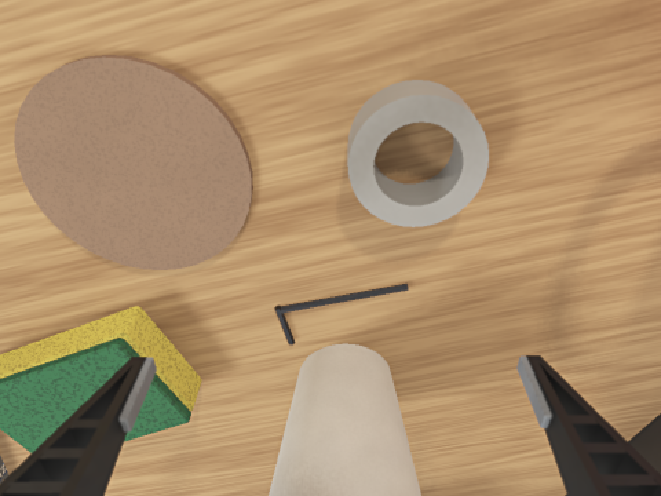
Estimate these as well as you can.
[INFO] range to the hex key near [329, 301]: 23.1 centimeters.
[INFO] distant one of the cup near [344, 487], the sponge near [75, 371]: The sponge.
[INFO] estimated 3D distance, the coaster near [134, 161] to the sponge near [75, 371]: 9.9 centimeters.
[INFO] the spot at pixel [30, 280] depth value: 23.2 centimeters.
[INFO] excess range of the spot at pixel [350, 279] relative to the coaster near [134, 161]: 3.2 centimeters.
